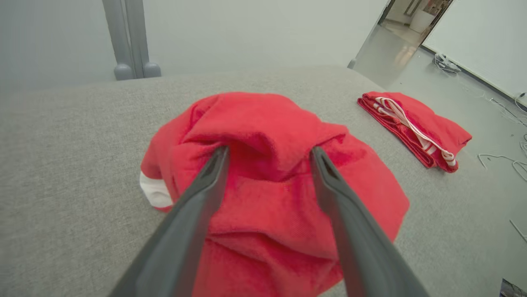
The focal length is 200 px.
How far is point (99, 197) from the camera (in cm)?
15.1
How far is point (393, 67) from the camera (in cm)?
224.6
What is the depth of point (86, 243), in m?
0.13
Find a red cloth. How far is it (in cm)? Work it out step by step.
Position in the image: (434, 137)
Edges: (361, 97), (456, 154)
Size in pixels = sqrt((456 - 361)^2 + (154 - 97)^2) = 111 px
Real size: about 18.4 cm
Distance = focal length * real size / size in pixels = 200 * 18.4 / 111 = 33.2 cm
